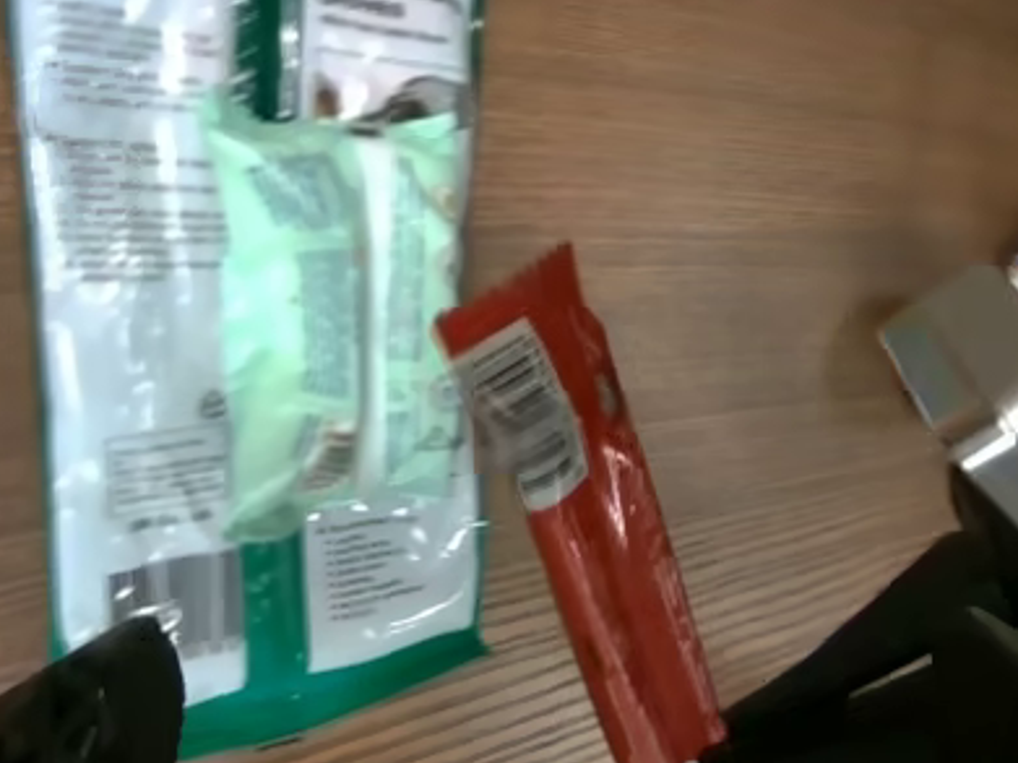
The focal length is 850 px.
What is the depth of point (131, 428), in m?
0.228
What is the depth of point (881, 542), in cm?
44.4
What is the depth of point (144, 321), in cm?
22.9
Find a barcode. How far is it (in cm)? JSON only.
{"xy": [524, 402], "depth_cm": 15.2}
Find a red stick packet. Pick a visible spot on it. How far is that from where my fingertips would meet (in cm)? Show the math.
Where the fingertips would meet: at (550, 660), depth ≈ 9.5 cm
Red stick packet: at (589, 553), depth ≈ 16.4 cm
Ahead = object depth − fingertip depth = 16.4 − 9.5 = 6.9 cm
Right of the fingertips ≈ 0.7 cm
Down from the fingertips ≈ 0.3 cm
Straight-line distance = √(ahead² + right² + down²) = √(6.9² + 0.7² + 0.3²) = 6.9 cm
